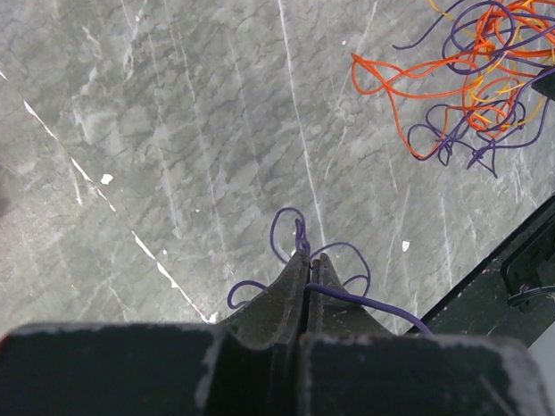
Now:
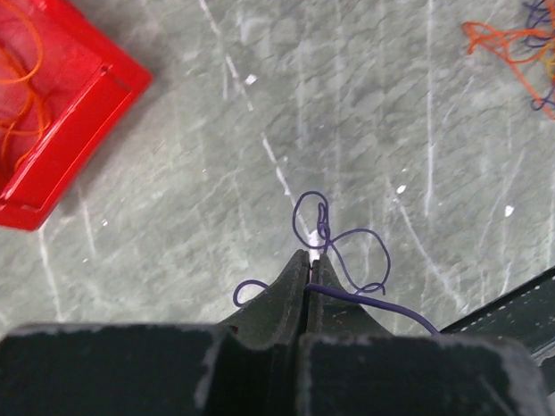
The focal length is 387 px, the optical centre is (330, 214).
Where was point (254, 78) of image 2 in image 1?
[110, 176]
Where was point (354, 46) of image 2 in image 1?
[216, 122]
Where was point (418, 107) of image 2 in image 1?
[297, 168]
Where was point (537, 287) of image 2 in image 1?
[445, 308]
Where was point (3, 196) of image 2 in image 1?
out of view
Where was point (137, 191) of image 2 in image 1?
out of view
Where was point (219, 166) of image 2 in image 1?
[90, 277]
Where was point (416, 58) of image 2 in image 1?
[284, 120]
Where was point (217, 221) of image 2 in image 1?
hidden
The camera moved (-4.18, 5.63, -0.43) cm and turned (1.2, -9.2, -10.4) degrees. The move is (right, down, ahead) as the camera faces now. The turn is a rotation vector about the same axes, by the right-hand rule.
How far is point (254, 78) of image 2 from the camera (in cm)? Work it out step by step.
In image 1: (110, 176)
Lens distortion: small
Corrected for the turn = (110, 176) rotated by (-1.2, 9.2, 10.4) degrees = (195, 156)
Disparity in y = 156 - 78 = 78 px
Pixels from centre = 156 - 214 = -58 px
Depth = (focal length · move down - pixels from centre · move ahead) / disparity = (387 · 5.63 - (-58) · (-0.43)) / 78 = (2178.81 - 24.94) / 78 = 2153.87 / 78 = 27.6 cm
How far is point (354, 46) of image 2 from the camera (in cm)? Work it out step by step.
In image 1: (216, 122)
Lens distortion: small
Corrected for the turn = (216, 122) rotated by (-1.2, 9.2, 10.4) degrees = (298, 120)
Disparity in y = 120 - 46 = 74 px
Pixels from centre = 120 - 214 = -94 px
Depth = (focal length · move down - pixels from centre · move ahead) / disparity = (387 · 5.63 - (-94) · (-0.43)) / 74 = (2178.81 - 40.42) / 74 = 2138.39 / 74 = 28.9 cm
